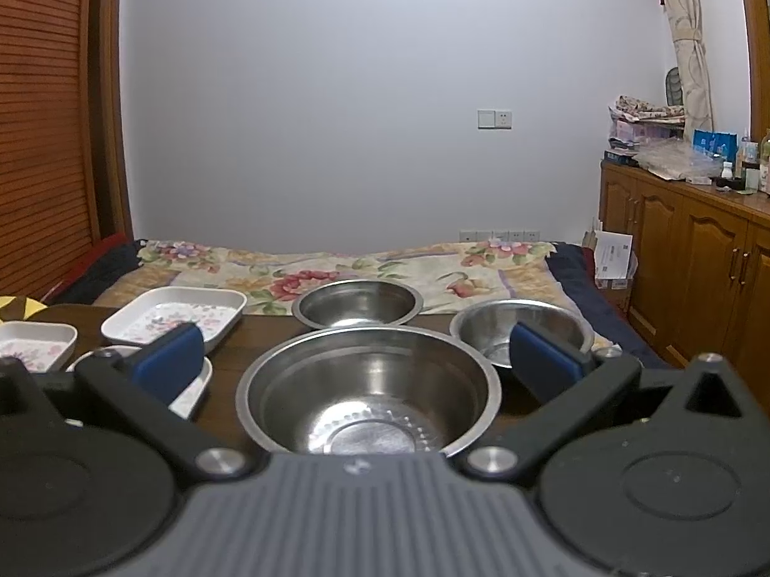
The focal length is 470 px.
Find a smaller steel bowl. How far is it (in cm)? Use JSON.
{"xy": [358, 302], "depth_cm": 49.3}
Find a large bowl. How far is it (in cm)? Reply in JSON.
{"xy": [358, 389], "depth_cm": 34.5}
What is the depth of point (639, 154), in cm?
172.4
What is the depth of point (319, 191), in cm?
226.6
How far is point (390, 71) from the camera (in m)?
2.118
